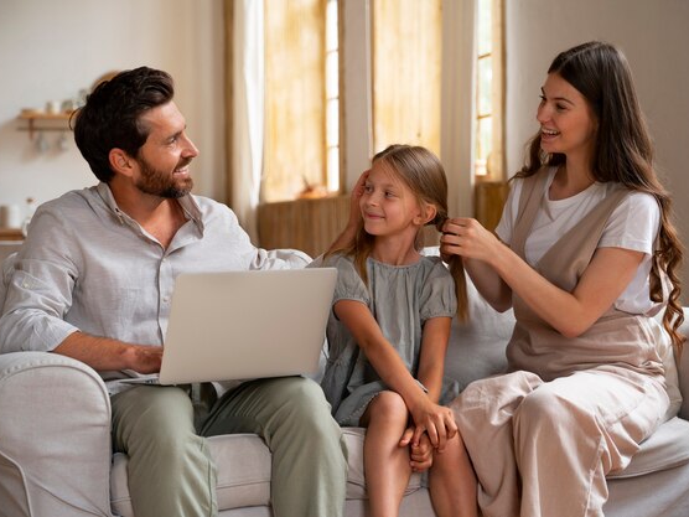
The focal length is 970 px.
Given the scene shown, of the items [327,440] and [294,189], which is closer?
[327,440]

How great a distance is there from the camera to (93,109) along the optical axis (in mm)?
2236

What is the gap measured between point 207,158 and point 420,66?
2670mm

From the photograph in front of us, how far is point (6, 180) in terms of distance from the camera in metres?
6.89

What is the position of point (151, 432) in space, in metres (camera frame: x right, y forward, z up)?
(-0.36, 1.79, -0.32)

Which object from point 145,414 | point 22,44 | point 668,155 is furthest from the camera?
point 22,44

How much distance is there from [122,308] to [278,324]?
432 millimetres

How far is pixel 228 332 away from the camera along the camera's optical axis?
5.97 ft

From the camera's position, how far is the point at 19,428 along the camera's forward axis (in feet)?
5.71

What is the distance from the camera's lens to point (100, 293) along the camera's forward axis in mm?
2097

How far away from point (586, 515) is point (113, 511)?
913 millimetres

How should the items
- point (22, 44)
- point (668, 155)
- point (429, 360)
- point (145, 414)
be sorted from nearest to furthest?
1. point (145, 414)
2. point (429, 360)
3. point (668, 155)
4. point (22, 44)

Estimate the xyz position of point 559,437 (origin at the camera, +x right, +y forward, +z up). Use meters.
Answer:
(0.42, 1.89, -0.35)

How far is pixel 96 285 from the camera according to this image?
6.87 ft

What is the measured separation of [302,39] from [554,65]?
15.9ft

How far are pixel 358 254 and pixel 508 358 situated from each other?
0.46 meters

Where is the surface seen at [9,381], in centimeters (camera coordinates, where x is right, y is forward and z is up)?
(-60, 174, -22)

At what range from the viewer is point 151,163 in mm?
2208

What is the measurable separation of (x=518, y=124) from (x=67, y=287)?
291cm

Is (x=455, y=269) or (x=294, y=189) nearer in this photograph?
(x=455, y=269)

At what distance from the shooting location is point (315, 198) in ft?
20.8

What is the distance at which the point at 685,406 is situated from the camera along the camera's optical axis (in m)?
2.26
